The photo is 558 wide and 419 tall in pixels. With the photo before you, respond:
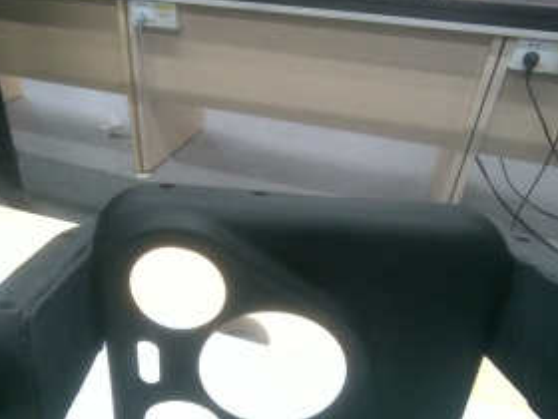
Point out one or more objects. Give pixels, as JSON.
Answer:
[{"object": "black phone case", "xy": [303, 314]}]

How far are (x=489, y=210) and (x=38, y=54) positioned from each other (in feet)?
5.956

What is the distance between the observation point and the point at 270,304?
0.266 ft

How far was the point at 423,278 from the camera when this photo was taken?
8.3 cm

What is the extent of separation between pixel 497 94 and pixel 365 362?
141.7cm

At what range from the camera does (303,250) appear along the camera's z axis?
80 millimetres

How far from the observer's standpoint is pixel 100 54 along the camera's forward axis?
1.557m

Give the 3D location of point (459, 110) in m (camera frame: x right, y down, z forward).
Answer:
(0.561, -0.308, 1.397)

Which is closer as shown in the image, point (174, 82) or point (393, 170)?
point (174, 82)

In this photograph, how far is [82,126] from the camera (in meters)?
2.155

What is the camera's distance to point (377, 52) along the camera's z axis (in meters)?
1.356

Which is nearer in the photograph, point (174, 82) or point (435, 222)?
point (435, 222)

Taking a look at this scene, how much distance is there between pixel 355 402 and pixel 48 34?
1853 mm

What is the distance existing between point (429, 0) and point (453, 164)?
0.701 meters

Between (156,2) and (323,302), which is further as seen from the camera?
(156,2)

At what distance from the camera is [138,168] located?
1.784m

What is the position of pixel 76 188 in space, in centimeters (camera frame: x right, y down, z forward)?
(-80.0, -8.3, 165.8)

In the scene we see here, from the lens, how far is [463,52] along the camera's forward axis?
4.230 feet
